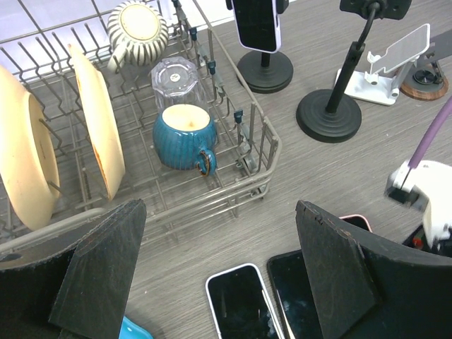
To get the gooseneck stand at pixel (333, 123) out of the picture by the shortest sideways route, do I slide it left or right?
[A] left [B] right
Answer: B
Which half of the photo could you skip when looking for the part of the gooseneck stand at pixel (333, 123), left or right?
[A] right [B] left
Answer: B
